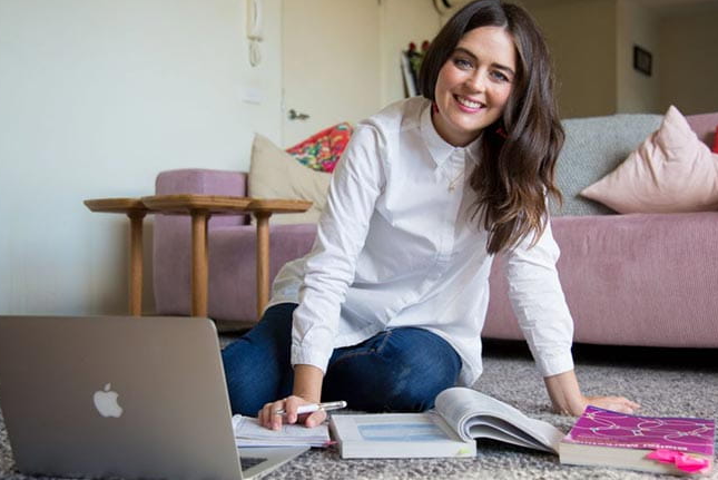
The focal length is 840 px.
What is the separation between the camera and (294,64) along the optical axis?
4.30m

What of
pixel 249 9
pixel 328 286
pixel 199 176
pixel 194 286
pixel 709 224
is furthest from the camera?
pixel 249 9

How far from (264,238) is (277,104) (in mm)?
1671

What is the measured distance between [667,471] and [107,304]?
268cm

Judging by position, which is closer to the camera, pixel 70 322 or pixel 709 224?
pixel 70 322

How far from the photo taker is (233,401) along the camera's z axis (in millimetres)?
1390

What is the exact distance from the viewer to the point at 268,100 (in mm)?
4132

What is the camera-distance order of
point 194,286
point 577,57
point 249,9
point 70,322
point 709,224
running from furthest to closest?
point 577,57 > point 249,9 > point 194,286 > point 709,224 > point 70,322

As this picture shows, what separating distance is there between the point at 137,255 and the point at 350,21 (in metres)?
2.37

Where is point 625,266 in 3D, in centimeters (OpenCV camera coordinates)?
(70, 7, 222)

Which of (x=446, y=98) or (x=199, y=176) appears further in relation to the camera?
(x=199, y=176)

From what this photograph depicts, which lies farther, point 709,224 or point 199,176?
point 199,176

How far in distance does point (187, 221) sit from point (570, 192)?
1.37 m

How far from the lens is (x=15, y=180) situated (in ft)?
9.74

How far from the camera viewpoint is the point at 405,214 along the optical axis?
1458 millimetres

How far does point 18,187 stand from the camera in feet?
9.78

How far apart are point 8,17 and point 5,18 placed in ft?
0.05

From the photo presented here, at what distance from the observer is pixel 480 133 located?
1431 millimetres

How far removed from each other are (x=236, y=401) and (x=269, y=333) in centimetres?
15

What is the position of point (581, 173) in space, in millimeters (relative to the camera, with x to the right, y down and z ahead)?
(740, -222, 2816)

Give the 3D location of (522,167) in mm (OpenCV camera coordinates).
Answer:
(261, -116, 1353)

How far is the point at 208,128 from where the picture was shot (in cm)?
376

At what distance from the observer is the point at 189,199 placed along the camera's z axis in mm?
2342
